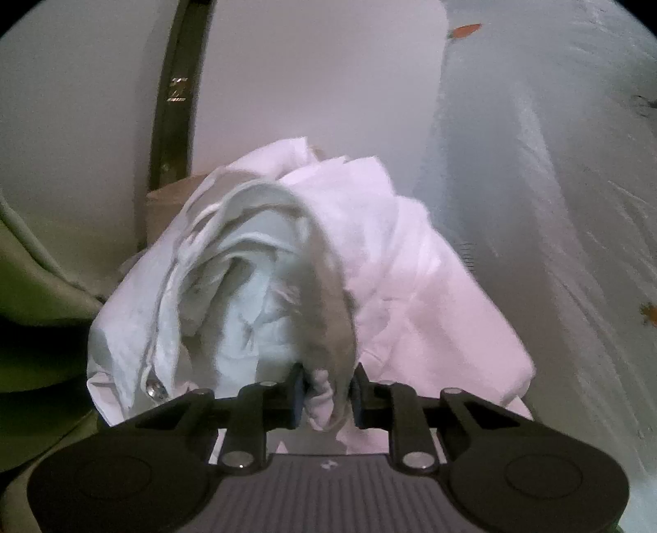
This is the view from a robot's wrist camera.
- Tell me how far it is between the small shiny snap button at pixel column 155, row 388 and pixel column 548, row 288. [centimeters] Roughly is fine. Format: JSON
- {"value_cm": 44}
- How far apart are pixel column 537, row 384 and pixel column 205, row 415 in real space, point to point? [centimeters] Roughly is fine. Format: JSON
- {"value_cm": 48}
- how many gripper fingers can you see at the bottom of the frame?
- two fingers
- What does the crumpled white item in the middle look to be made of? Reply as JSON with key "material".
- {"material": "fabric"}
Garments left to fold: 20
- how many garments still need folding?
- 20 garments
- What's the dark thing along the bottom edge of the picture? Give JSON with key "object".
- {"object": "robot gripper"}
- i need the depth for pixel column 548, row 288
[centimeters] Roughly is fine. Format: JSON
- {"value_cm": 33}
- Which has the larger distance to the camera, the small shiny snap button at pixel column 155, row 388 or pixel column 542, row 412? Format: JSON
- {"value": "pixel column 542, row 412"}
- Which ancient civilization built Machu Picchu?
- Machu Picchu was built by the Inca.
